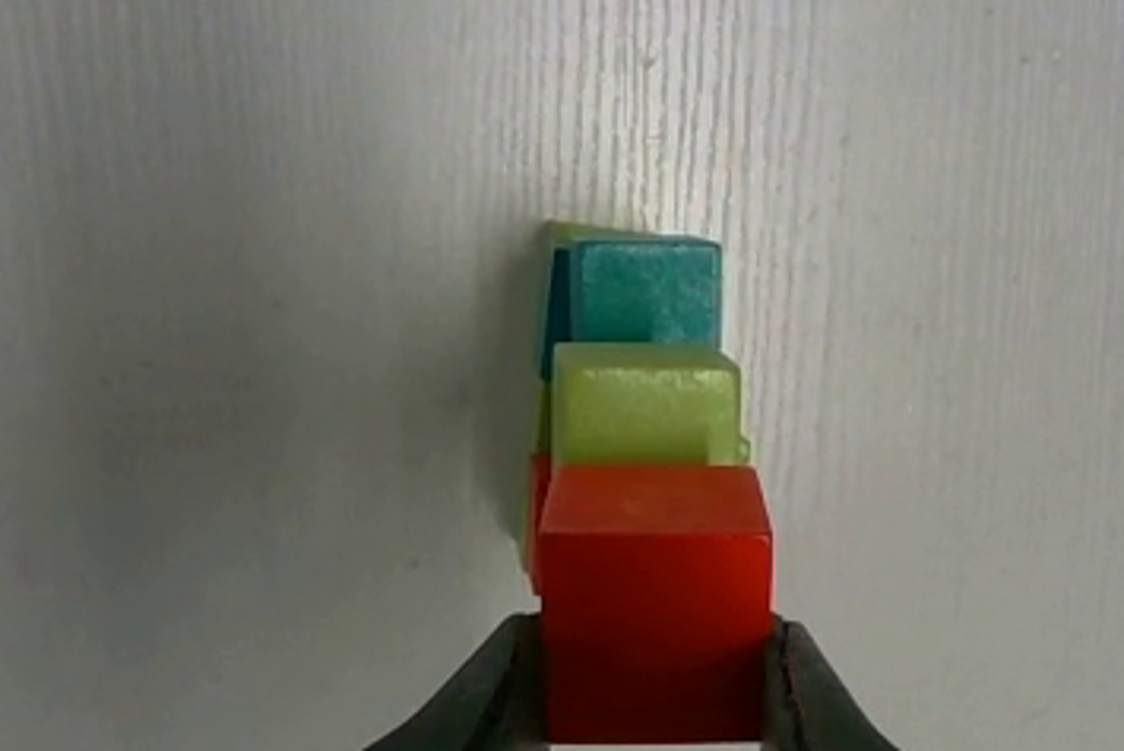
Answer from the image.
Q: With y measured upward from the image's bottom edge, which of the red cube at (653, 556) or the lime-green bottom block at (625, 400) comes first when sorting by y ascending?
A: The red cube
Q: If a waterline drawn on the image rose steadily from its bottom edge, which of the lime-green bottom block at (625, 400) or the red cube at (653, 556) would it reach first?
A: The red cube
